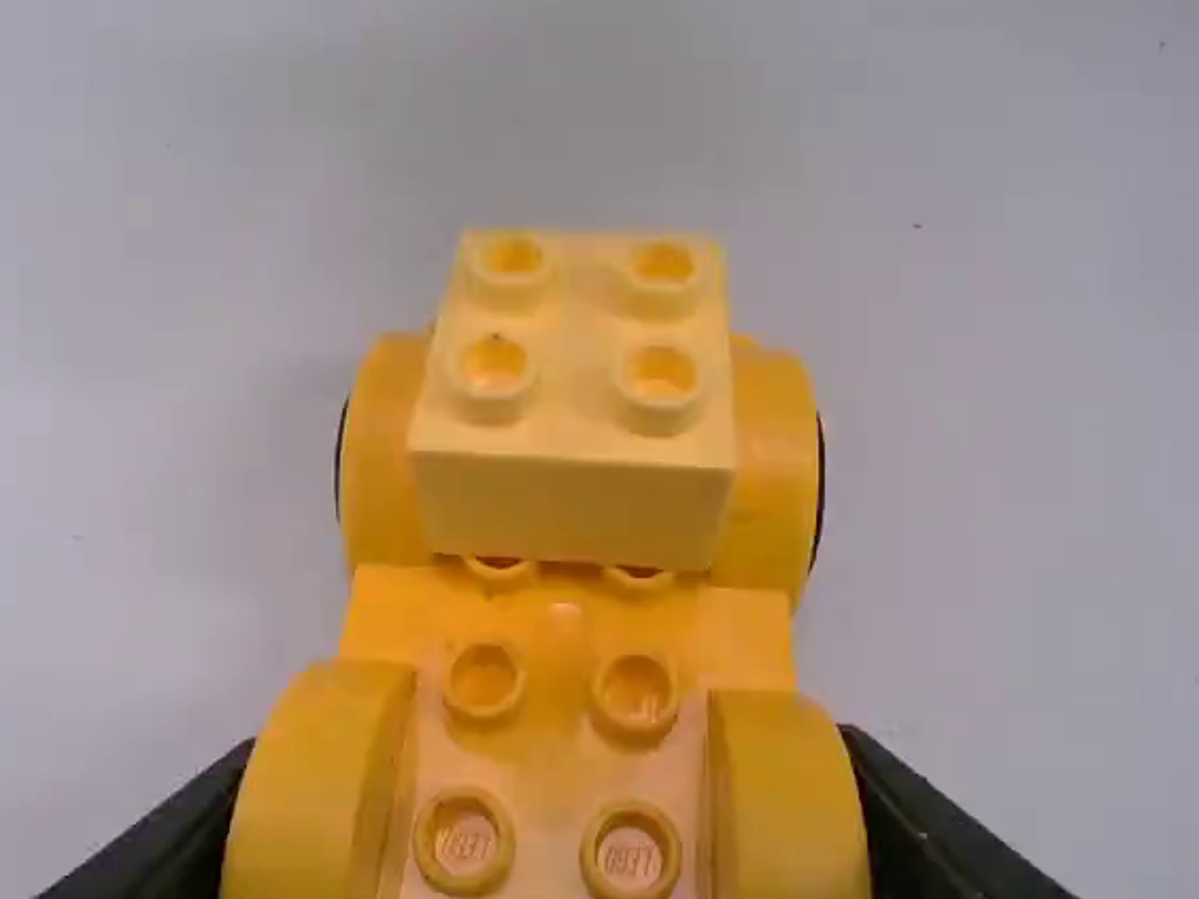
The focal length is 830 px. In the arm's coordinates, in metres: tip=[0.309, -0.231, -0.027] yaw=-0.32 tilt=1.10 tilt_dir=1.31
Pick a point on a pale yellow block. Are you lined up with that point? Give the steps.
Pale yellow block: pixel (577, 504)
Where the gripper would land if lowered vertically: (549, 776)
Offset right in the image ≈ 0.006 m
Offset up in the image ≈ 0.019 m
Image right, in the arm's axes = (cos(yaw), sin(yaw)) = (cos(-0.32), sin(-0.32)) = (0.949, -0.315)
Image up, in the arm's axes = (-sin(yaw), cos(yaw)) = (0.315, 0.949)
Move = offset right × image right + offset up × image up = 0.006 × (0.949, -0.315) + 0.019 × (0.315, 0.949) = (0.012, 0.016) m
Goal = tip + move = (0.309, -0.231) + (0.012, 0.016) = (0.321, -0.215) m
Distance to move = √(0.012² + 0.016²) = 0.02000 m
Lined up (within 0.02 m)? 0.02000 ≥ 0.02, so no
